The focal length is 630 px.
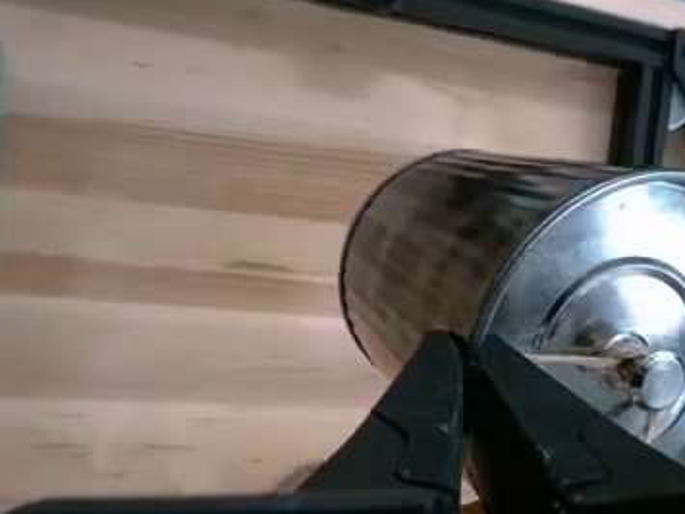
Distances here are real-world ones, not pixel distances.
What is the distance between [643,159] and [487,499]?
279 mm

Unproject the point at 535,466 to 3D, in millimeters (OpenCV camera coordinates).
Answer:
(20, 22, 64)

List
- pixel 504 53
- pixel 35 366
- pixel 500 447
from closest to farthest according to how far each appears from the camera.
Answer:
pixel 500 447
pixel 35 366
pixel 504 53

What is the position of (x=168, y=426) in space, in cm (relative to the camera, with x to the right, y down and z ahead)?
(-7.7, 7.6, 29.2)

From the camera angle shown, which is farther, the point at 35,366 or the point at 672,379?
the point at 35,366

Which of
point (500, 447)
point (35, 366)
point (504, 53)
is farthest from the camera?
point (504, 53)

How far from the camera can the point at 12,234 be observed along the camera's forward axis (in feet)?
0.887

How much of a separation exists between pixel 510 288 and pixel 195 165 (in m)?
0.200

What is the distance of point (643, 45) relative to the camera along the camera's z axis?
30.3 cm

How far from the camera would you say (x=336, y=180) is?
29.6cm

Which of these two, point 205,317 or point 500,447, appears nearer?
point 500,447

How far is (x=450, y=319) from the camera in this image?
10.8 cm

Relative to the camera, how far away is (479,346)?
0.097 m

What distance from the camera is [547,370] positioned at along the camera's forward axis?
11.3 cm

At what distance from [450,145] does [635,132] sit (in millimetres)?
98

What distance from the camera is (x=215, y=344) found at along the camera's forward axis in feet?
0.959

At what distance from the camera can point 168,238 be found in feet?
0.928

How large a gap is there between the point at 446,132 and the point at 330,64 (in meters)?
0.065

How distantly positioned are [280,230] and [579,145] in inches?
6.44

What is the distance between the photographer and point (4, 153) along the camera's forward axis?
0.874ft

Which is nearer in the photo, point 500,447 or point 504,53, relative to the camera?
point 500,447

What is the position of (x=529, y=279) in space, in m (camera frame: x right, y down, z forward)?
(0.034, 0.004, 0.111)

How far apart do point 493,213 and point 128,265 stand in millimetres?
204
